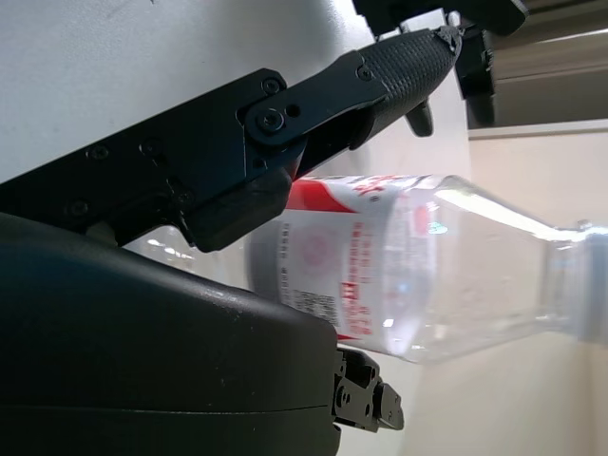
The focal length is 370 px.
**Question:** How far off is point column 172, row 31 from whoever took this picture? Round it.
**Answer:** 7 in

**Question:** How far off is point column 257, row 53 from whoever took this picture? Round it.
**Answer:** 9 in

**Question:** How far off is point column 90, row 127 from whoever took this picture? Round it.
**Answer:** 6 in

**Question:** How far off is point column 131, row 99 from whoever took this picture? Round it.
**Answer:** 6 in

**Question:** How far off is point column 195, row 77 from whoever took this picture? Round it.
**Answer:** 7 in

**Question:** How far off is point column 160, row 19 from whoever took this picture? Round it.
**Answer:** 6 in

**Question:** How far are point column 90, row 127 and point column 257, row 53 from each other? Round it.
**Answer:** 4 in

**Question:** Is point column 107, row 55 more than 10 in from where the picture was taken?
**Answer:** No

